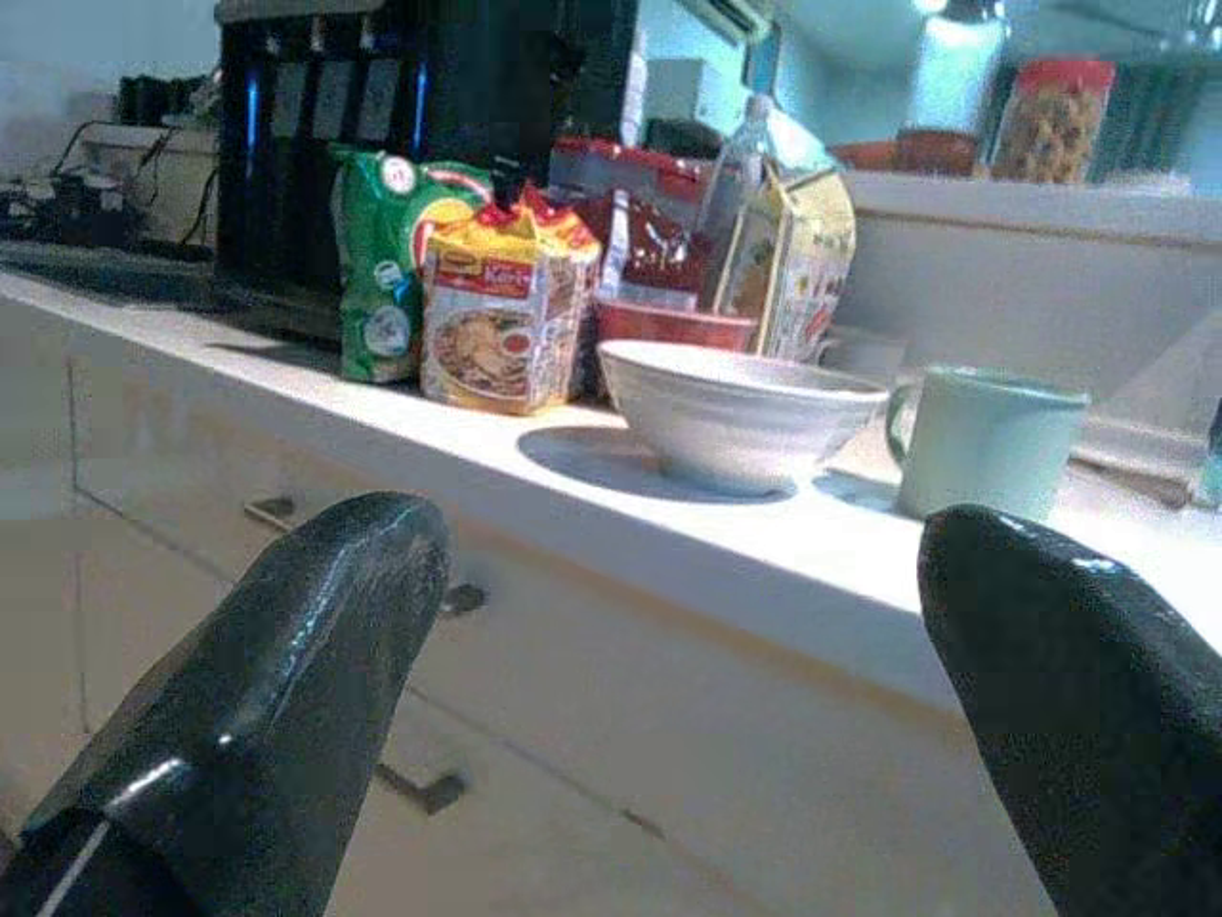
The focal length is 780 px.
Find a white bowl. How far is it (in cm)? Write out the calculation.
Position in the image: (736, 425)
Endpoints: (614, 402), (845, 442)
Size in pixels = √((845 − 614)² + (442 − 402)²) = 234 px
True size ≈ 12.5 cm
Distance from the camera = focal length × true size / size in pixels = 780 × 12.5 / 234 = 41.7 cm
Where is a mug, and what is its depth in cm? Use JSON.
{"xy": [995, 434], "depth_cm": 40.2}
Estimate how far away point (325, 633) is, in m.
0.067
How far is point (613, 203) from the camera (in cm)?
66.1
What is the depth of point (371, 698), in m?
0.078
